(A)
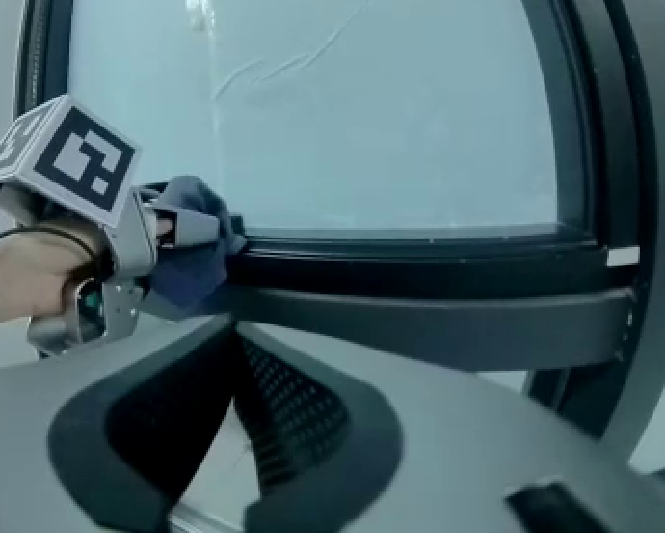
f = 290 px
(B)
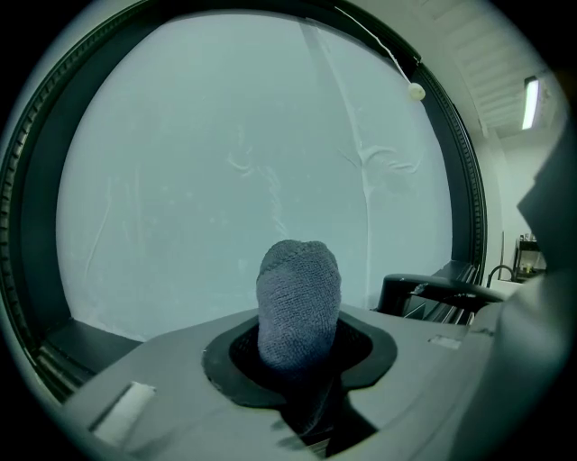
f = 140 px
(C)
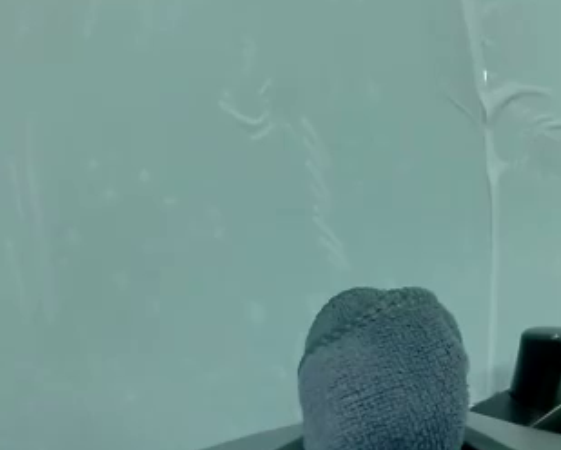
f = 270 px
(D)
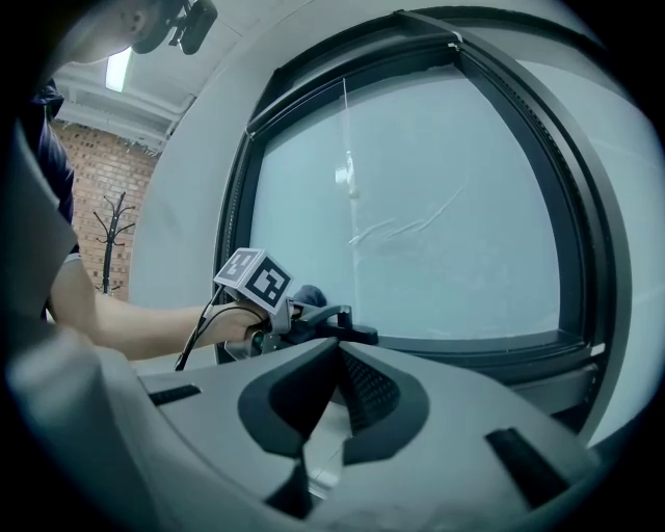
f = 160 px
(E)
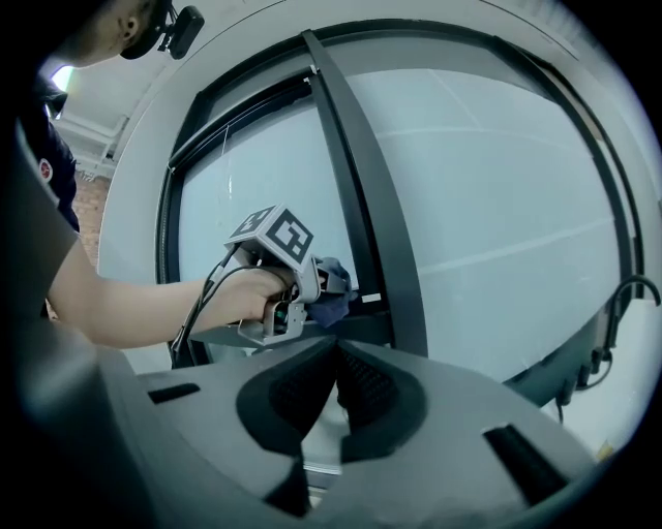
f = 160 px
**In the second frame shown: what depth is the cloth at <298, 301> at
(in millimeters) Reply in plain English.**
In camera coordinates, the cloth at <298, 301> has a depth of 60 millimetres.

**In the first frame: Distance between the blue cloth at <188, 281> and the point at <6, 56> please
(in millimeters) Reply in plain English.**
Taking depth into account, the blue cloth at <188, 281> and the point at <6, 56> are 652 millimetres apart.

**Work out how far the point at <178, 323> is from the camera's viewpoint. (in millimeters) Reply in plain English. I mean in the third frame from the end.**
The z-distance from the camera to the point at <178, 323> is 104 millimetres.

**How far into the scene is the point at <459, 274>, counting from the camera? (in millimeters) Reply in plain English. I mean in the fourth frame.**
The camera is separated from the point at <459, 274> by 216 millimetres.

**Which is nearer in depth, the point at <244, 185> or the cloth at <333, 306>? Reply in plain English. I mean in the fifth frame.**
Of the point at <244, 185> and the cloth at <333, 306>, the one in front from the camera's view is the cloth at <333, 306>.

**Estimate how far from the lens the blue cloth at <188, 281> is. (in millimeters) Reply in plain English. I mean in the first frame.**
The blue cloth at <188, 281> appears at a camera distance of 231 millimetres.

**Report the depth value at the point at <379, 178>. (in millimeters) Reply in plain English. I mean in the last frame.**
The z-distance from the camera to the point at <379, 178> is 266 millimetres.

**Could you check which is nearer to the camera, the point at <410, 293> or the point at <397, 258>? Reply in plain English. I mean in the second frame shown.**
The nearer to the camera, of the point at <410, 293> and the point at <397, 258>, is the point at <410, 293>.

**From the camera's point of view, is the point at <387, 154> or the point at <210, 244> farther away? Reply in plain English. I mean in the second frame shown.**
Depth comparison of the point at <210, 244> and the point at <387, 154>: the farther is the point at <387, 154>.

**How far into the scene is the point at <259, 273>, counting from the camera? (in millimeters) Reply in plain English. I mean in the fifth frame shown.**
The range from the camera to the point at <259, 273> is 164 millimetres.

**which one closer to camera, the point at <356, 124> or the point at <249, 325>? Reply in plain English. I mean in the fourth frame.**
Looking at the point at <356, 124> and the point at <249, 325>, what sits nearer the lens is the point at <249, 325>.

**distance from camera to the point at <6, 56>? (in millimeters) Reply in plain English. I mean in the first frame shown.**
Measured from the camera, the point at <6, 56> is 231 millimetres away.

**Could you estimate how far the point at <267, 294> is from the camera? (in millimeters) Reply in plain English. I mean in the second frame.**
The range from the camera to the point at <267, 294> is 65 millimetres.

